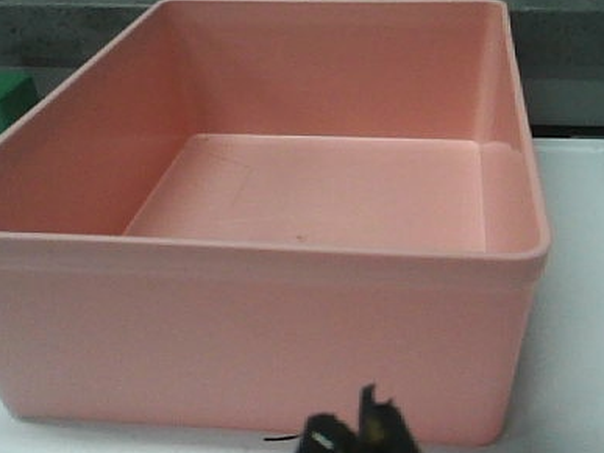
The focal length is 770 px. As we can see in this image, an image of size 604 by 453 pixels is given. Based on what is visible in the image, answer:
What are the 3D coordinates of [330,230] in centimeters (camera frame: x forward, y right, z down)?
(46.5, 1.7, 0.2)

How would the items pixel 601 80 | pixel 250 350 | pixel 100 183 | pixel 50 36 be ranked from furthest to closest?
pixel 50 36 → pixel 601 80 → pixel 100 183 → pixel 250 350

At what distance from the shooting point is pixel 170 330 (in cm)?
29.7

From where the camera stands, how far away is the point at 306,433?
0.337 feet

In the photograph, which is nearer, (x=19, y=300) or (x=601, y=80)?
(x=19, y=300)

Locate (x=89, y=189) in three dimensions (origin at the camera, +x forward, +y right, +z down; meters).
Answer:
(0.435, -0.117, -0.020)

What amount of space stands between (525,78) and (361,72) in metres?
0.12

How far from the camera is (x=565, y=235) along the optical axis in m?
0.45

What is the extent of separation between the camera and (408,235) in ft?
1.50

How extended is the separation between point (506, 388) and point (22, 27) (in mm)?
464

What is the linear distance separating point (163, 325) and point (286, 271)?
5.8cm

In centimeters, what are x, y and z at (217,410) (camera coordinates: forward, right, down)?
(32.0, -3.5, 7.7)

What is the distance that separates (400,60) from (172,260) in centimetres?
31.1

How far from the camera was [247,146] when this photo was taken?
0.57m

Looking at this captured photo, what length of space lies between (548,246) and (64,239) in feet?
0.56

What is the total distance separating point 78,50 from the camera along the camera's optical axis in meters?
0.59

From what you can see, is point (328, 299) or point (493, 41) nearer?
point (328, 299)

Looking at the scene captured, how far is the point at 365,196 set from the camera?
0.50m

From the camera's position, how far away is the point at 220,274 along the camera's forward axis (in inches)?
10.92

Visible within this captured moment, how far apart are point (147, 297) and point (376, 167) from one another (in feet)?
0.90

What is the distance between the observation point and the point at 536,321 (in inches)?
15.11

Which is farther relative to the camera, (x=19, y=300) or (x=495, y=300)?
(x=19, y=300)

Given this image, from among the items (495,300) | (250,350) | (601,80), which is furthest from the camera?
(601,80)
